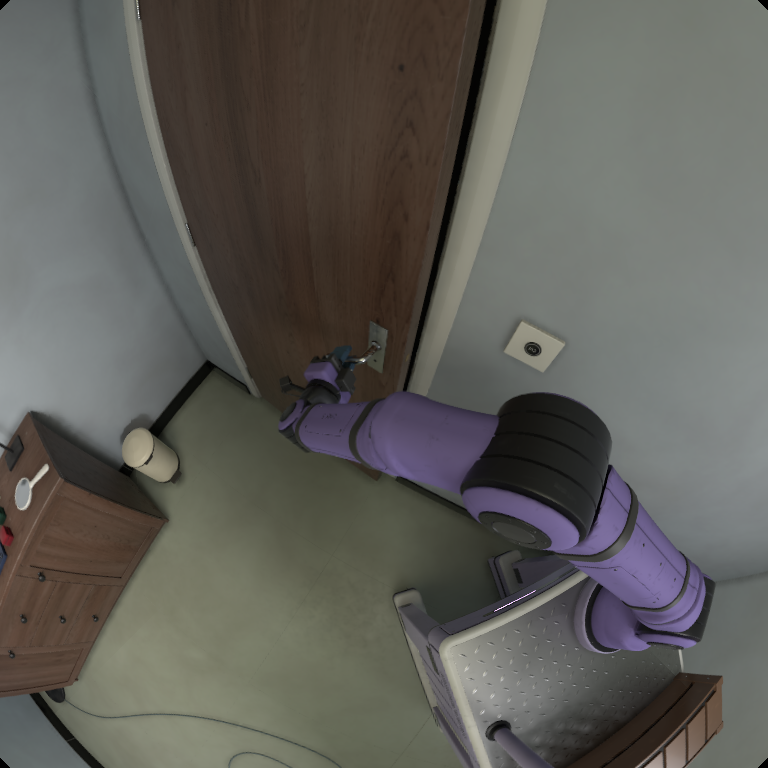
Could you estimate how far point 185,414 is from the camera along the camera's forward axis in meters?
1.607

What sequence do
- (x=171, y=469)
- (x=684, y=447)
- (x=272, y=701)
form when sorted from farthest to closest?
(x=171, y=469) → (x=272, y=701) → (x=684, y=447)

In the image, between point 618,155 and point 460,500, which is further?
point 460,500

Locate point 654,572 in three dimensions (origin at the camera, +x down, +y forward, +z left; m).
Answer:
(0.185, 0.198, -0.265)

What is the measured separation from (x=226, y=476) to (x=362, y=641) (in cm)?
103.2

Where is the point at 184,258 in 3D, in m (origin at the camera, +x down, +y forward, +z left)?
(-0.437, 0.917, 0.694)

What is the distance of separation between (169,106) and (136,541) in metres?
1.650

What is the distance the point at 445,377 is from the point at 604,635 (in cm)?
65.2

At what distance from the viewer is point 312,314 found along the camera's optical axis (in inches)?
28.87

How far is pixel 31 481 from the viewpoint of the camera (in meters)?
0.566

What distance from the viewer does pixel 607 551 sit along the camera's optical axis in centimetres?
19.3

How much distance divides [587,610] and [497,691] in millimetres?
227

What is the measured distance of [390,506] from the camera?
1.459m

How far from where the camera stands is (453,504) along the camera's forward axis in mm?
1391

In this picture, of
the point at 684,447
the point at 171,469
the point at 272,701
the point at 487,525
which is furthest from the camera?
the point at 171,469

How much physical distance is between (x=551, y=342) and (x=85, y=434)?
1.770 m

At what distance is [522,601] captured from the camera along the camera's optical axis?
1.614ft

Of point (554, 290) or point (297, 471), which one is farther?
point (297, 471)

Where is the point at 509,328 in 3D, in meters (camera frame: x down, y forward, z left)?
(-0.096, 0.527, -0.218)

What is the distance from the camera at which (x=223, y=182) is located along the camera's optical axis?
1.793 ft

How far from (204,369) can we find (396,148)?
175.3 centimetres

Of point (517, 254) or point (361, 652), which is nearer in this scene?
point (517, 254)

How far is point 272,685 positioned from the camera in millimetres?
942
